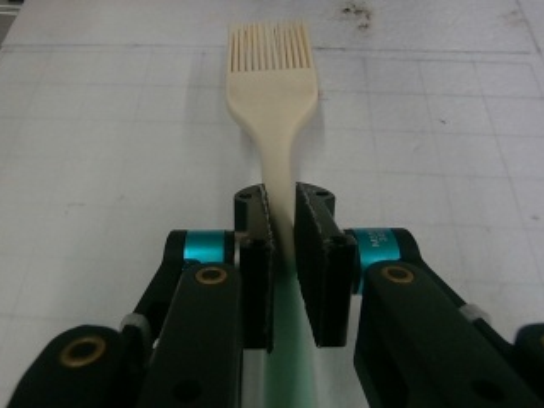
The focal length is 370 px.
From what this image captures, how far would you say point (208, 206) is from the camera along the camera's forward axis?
0.128m

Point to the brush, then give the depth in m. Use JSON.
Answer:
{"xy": [274, 94], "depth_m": 0.119}

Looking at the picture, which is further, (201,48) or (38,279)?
(201,48)

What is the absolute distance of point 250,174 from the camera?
0.134 metres

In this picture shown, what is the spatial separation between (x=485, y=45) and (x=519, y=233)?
9.2cm

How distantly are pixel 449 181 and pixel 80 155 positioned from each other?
13.7cm

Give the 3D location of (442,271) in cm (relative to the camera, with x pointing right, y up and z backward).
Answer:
(5.4, -2.1, -12.1)

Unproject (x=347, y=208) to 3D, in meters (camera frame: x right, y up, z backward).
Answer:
(0.026, -0.001, -0.130)

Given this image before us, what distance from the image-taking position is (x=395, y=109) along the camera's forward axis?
152 millimetres

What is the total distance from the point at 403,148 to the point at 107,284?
115mm

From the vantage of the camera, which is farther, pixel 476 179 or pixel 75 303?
pixel 476 179

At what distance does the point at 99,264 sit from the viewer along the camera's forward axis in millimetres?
116

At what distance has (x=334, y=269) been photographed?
73 millimetres

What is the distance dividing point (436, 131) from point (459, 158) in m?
0.014

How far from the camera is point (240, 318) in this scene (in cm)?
6.3

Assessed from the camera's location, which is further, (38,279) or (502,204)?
(502,204)

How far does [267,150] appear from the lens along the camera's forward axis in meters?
0.106

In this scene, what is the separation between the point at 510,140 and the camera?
0.147 meters
